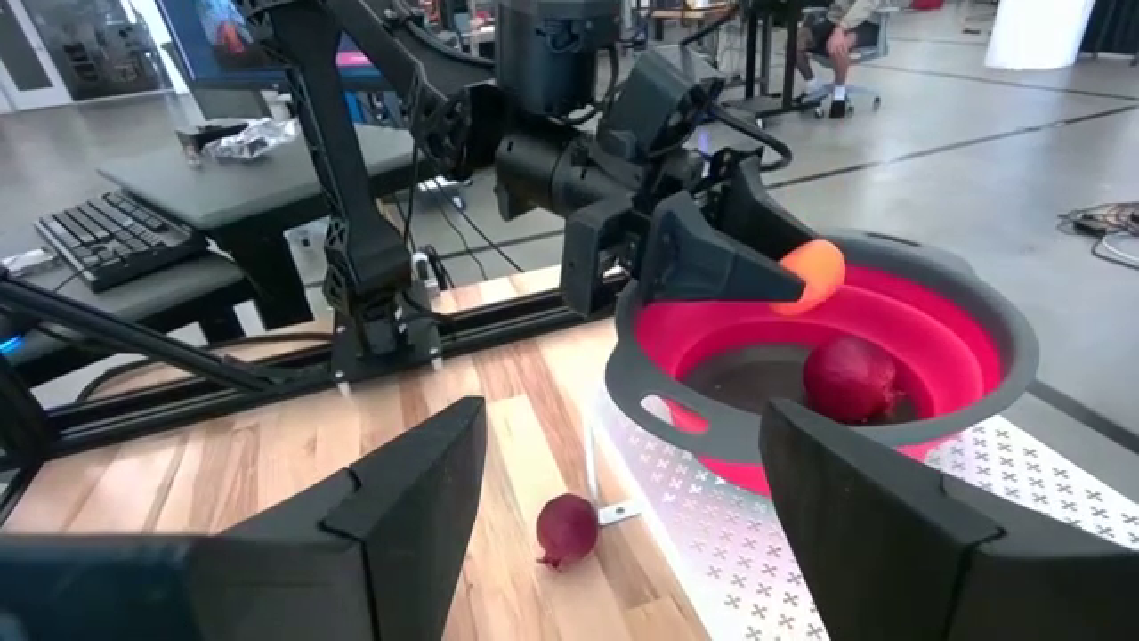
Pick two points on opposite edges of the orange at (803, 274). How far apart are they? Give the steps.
True span ≈ 3.1 cm
Edges: (790, 254), (821, 301)
Span in pixels = √((821 − 790)² + (301 − 254)²) = 56 px
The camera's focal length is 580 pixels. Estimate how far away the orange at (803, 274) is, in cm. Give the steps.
Depth = focal length × true span ÷ span in pixels = 580 × 3.1 ÷ 56 = 32.1 cm
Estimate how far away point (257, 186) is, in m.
0.90
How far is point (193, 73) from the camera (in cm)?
112.3
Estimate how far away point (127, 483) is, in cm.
56.6
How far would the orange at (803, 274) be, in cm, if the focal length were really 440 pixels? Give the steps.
Depth = focal length × true span ÷ span in pixels = 440 × 3.1 ÷ 56 = 24.4 cm
